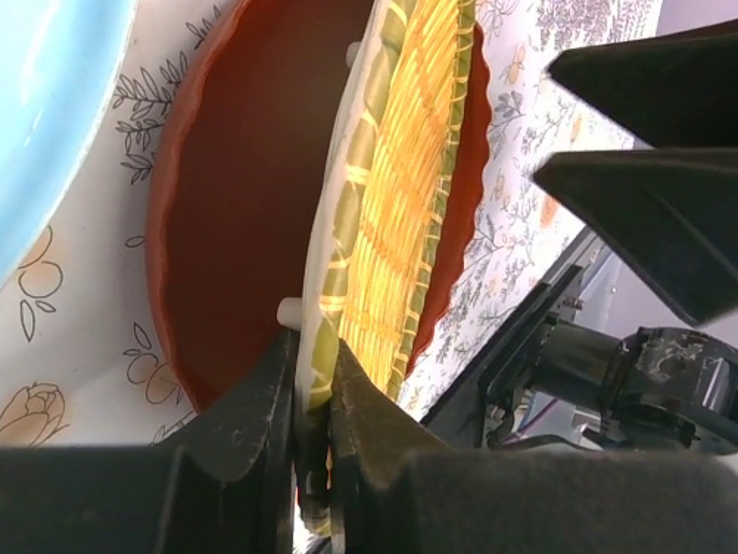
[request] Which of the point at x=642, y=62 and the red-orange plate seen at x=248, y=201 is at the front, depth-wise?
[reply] the red-orange plate seen at x=248, y=201
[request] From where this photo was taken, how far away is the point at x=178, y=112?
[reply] ~0.131 meters
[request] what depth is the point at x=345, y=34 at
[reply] ~0.177 meters
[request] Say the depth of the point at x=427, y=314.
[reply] ~0.255 meters
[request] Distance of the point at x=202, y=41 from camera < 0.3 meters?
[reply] yes
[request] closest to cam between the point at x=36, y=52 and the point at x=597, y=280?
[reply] the point at x=36, y=52
